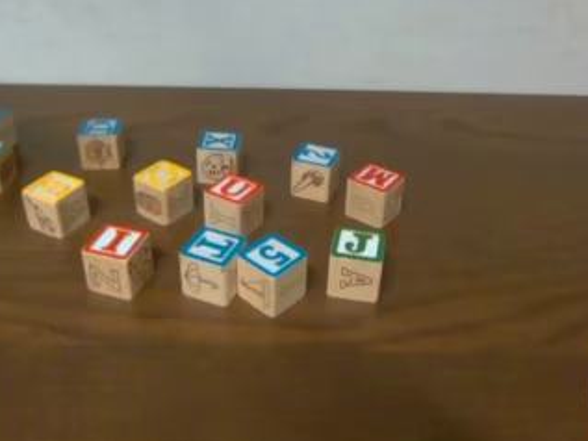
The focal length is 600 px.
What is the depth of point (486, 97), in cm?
60.8
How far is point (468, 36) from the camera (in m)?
0.596
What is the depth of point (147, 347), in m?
0.317
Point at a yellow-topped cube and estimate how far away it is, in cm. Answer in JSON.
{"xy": [162, 184], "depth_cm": 40.0}
